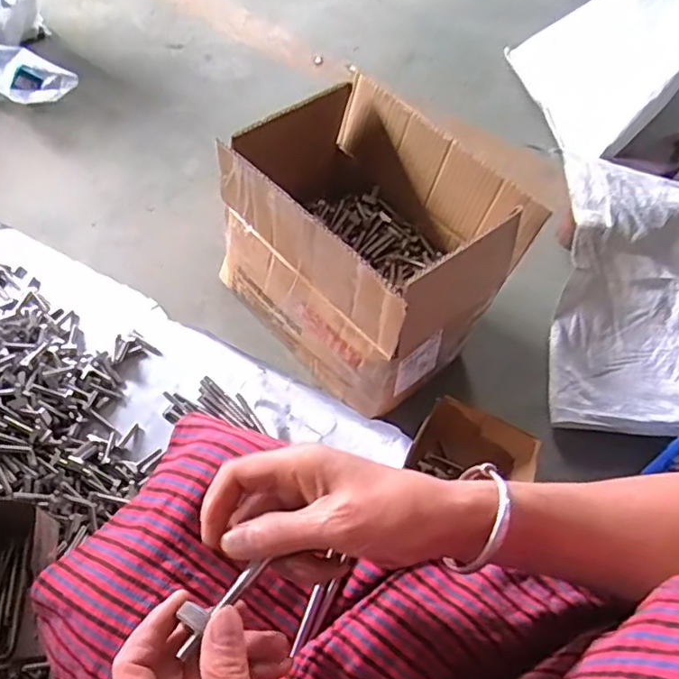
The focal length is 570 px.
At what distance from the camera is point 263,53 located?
1.37 metres

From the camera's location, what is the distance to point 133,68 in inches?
49.31

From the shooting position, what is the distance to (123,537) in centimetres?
35.3

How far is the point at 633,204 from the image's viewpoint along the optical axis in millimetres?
1045

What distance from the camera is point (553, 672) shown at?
13.17 inches

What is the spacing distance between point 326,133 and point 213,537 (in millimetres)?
730

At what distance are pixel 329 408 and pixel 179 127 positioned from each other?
701 mm

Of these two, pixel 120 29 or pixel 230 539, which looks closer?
pixel 230 539

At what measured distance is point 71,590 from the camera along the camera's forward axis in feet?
1.07

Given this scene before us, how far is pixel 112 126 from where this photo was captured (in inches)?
45.16

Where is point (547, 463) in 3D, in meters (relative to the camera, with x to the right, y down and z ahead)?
(0.284, 0.180, 0.833)

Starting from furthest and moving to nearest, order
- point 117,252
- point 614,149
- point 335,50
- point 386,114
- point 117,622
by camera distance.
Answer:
point 335,50 → point 614,149 → point 117,252 → point 386,114 → point 117,622

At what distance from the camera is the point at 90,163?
3.482 feet

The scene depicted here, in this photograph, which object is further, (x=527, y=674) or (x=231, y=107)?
(x=231, y=107)

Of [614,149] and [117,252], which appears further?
[614,149]

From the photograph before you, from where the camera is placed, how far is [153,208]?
103.0cm

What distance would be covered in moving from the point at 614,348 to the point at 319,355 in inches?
19.11

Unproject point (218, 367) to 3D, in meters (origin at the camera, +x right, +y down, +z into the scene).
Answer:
(-0.188, 0.046, 0.848)

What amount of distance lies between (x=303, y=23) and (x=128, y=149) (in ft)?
1.96

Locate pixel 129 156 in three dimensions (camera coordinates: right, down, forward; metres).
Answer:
(-0.412, -0.345, 1.107)

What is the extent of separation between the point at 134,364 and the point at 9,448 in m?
0.23

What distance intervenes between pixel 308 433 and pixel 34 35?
3.710 feet

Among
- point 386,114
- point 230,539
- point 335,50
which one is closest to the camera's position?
point 230,539
